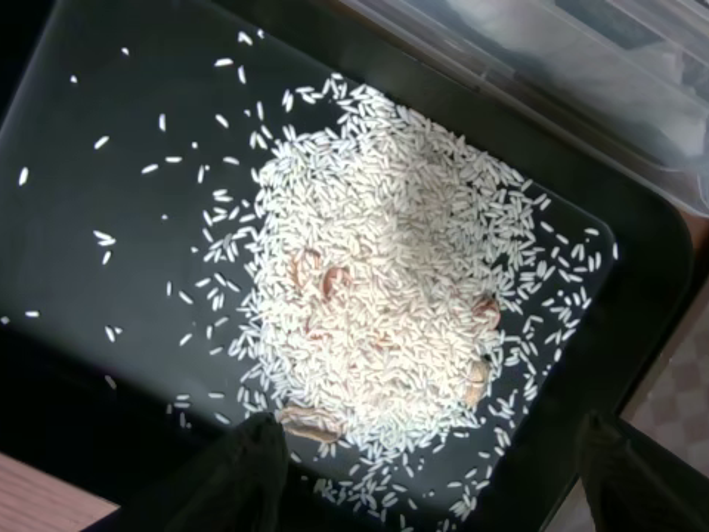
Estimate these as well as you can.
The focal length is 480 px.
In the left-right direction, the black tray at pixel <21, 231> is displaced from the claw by 166 mm to the left.
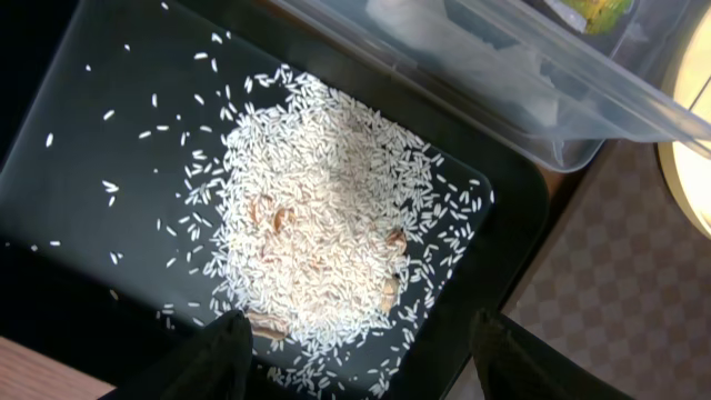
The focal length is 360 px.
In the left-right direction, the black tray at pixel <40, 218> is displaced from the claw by 174 mm to the left.
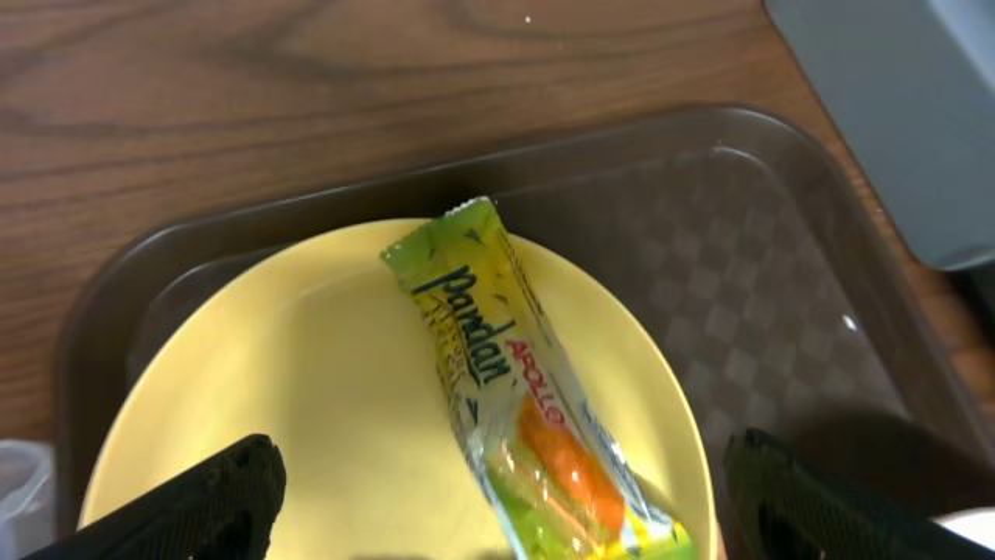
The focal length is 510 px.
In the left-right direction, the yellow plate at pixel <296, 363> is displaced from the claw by 71 mm to the left.
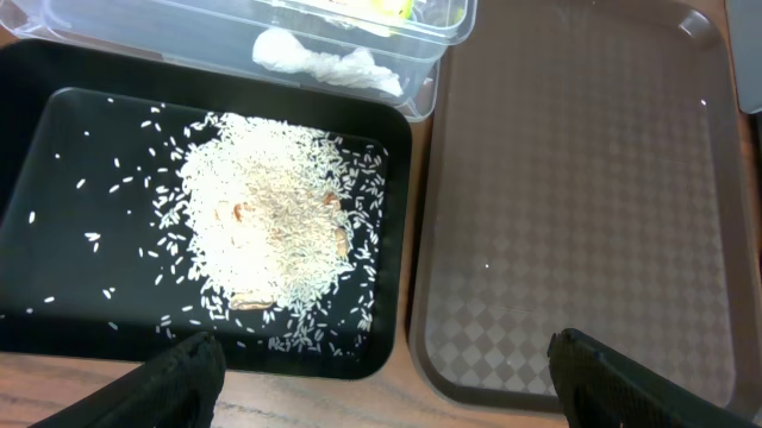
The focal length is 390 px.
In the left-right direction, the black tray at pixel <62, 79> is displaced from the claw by 228 mm to the left.
